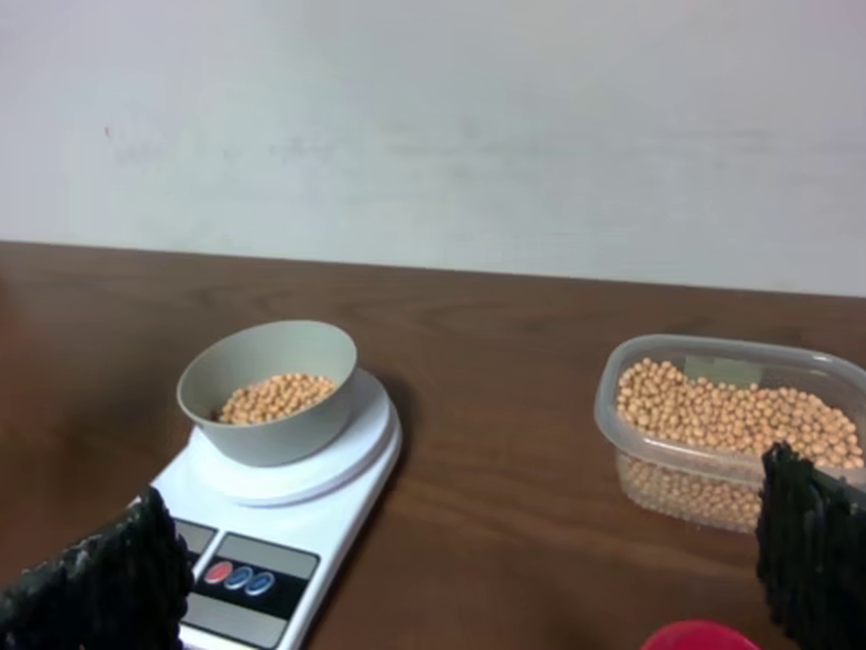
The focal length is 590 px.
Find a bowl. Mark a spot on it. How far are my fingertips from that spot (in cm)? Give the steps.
Where the fingertips would meet: at (447, 537), depth ≈ 9.5 cm
Bowl: at (287, 345), depth ≈ 44.5 cm
Ahead = object depth − fingertip depth = 44.5 − 9.5 = 35.0 cm
Right of the fingertips ≈ -12.2 cm
Down from the fingertips ≈ -1.7 cm
Distance = √(ahead² + right² + down²) = √(35.0² + (-12.2)² + (-1.7)²) = 37.1 cm
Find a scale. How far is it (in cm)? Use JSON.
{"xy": [267, 520], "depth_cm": 36.0}
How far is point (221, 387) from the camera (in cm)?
42.1
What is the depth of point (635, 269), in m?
0.615
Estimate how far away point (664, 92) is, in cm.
52.2
